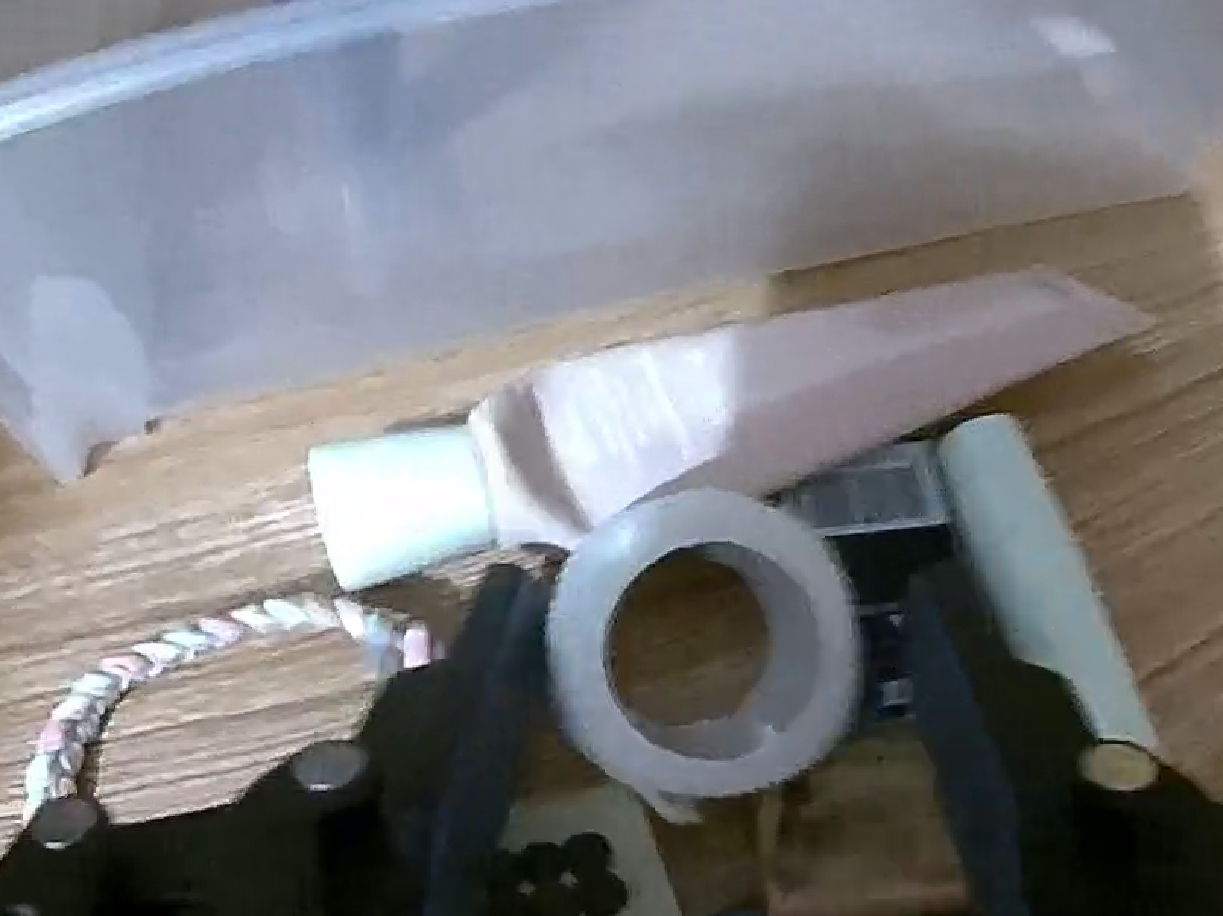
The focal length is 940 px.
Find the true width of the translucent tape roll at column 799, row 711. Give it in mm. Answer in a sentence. The estimated width of the translucent tape roll at column 799, row 711 is 39 millimetres.
